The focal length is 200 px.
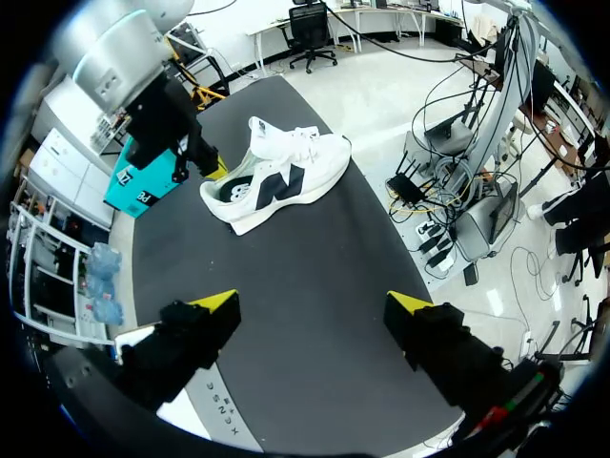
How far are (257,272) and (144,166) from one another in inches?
10.17

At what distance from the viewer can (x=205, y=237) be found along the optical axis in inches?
16.04

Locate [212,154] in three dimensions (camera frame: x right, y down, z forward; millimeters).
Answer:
(-134, -97, 242)

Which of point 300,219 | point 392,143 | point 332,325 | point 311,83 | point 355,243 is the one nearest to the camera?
point 332,325

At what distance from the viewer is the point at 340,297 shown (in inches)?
11.94

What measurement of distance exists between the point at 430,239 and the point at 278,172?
84.0 cm

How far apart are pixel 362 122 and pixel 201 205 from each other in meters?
1.459

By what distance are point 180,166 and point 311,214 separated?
24.2cm

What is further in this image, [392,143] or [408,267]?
[392,143]

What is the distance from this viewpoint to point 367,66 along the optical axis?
1.857m

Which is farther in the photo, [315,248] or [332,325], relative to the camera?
[315,248]

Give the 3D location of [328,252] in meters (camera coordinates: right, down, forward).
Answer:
(0.032, 0.046, 0.336)

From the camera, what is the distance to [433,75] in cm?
160.5

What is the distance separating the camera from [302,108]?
50.6 cm

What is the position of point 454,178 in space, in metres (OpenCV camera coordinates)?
(0.808, -0.255, 0.888)

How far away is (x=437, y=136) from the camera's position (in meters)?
0.845

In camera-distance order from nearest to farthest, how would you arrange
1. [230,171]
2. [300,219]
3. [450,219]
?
[300,219] → [230,171] → [450,219]

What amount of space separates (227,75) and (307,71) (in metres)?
1.494

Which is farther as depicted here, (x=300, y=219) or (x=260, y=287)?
(x=300, y=219)

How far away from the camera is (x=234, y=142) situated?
0.511 meters

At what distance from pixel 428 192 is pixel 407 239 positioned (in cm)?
30.0

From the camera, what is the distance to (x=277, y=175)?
324 millimetres

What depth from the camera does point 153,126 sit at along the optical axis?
0.470ft
